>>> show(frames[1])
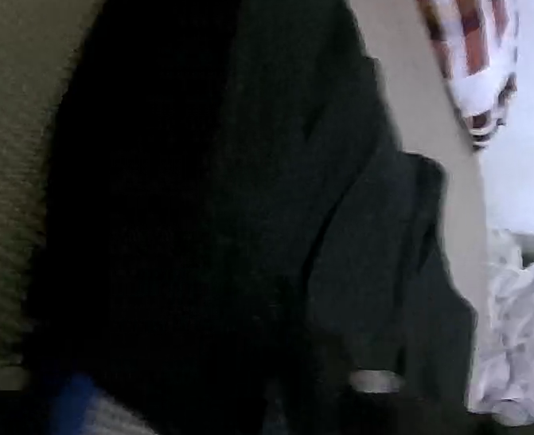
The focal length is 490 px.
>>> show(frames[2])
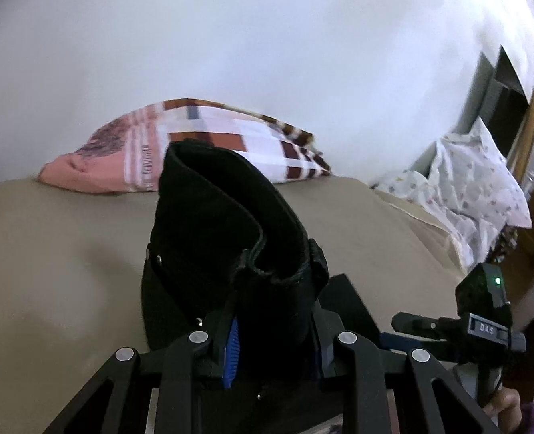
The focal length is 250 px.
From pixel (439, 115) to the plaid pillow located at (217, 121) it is 96.0 cm.
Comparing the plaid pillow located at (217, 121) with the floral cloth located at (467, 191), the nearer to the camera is the plaid pillow.
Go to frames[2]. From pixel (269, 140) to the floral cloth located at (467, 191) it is 86.6 cm.
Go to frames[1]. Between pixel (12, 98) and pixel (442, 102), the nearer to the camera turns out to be pixel (12, 98).
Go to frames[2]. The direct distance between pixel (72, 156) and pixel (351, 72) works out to 78.6 cm.
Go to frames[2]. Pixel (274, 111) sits 65.4 cm from the camera.
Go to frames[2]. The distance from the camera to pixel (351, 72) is 63.3 cm.
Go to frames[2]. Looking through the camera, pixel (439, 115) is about 83.4 cm away.
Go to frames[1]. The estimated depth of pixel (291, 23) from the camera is 13.6 cm.
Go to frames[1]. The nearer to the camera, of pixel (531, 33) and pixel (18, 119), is pixel (18, 119).
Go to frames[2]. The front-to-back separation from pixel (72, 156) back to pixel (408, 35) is 15.9 cm.
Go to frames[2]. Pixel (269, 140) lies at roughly 57.2 cm from the camera.
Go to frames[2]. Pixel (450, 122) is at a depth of 88.4 cm.
